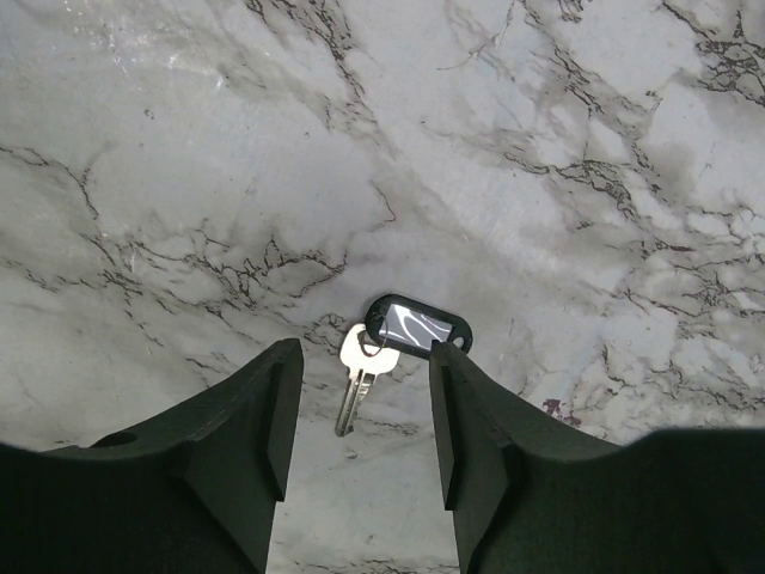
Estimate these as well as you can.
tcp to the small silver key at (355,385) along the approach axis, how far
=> 1.6 centimeters
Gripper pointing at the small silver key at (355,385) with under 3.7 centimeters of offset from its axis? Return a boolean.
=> False
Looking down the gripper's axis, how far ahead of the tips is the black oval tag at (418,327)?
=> 3.4 centimeters
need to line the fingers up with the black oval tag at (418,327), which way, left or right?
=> Right
